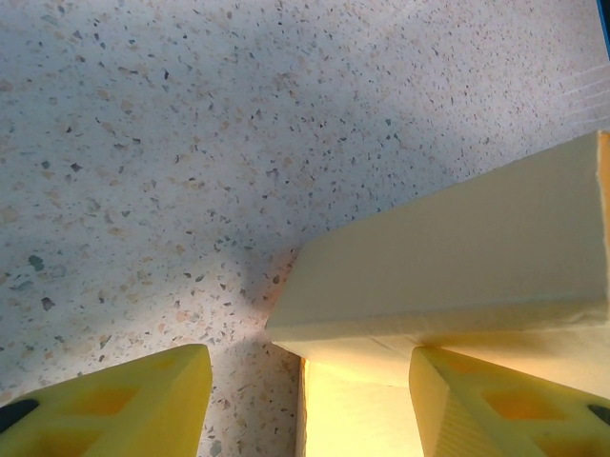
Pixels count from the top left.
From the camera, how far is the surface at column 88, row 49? approximately 0.116 m
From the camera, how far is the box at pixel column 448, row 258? approximately 0.091 m
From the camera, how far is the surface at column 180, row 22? approximately 0.136 m
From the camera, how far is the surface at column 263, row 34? approximately 0.158 m
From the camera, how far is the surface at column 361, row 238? approximately 0.127 m
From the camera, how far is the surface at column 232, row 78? approximately 0.147 m
